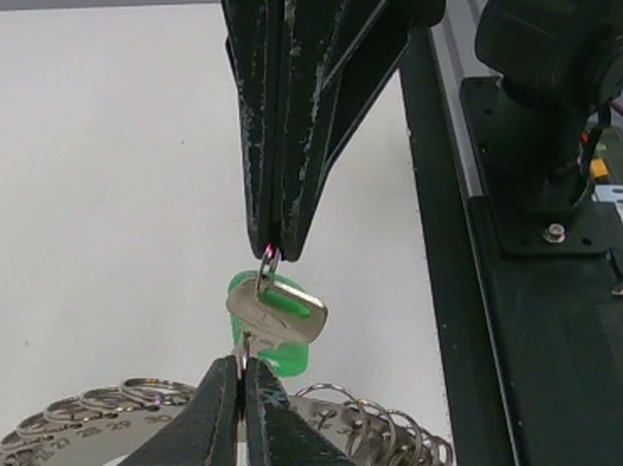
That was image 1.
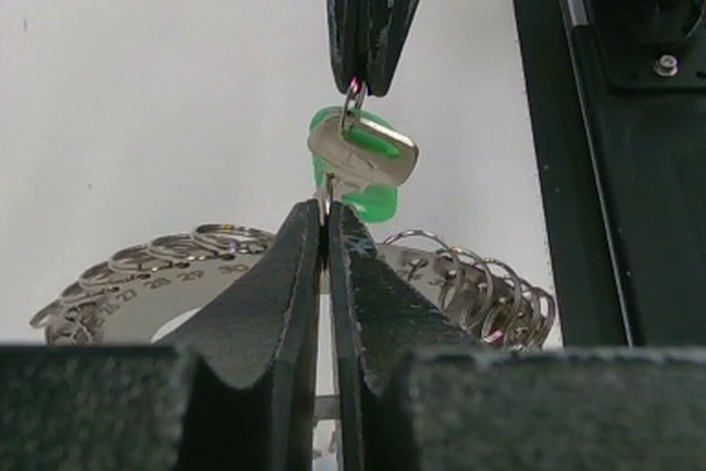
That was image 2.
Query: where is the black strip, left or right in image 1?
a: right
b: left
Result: a
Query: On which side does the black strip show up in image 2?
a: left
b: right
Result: b
